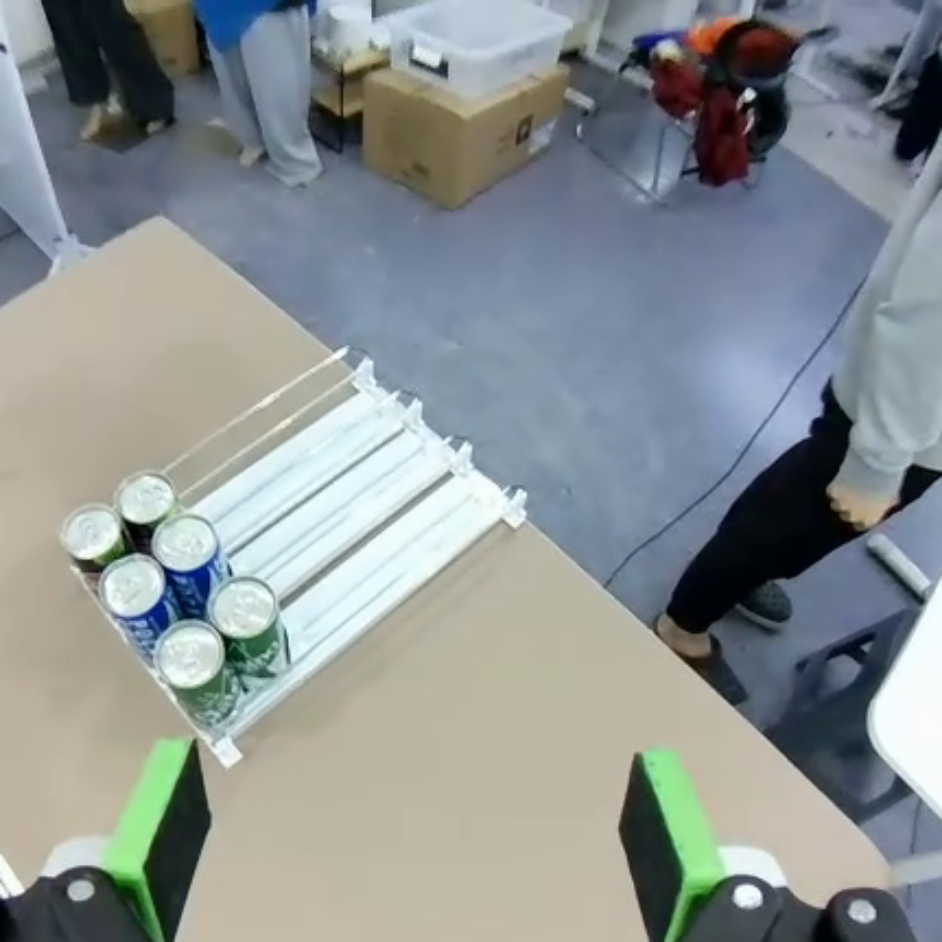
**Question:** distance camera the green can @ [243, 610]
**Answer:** 575 mm

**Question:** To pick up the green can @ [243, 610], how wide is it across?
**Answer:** 44 mm

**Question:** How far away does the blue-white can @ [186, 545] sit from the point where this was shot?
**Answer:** 599 mm

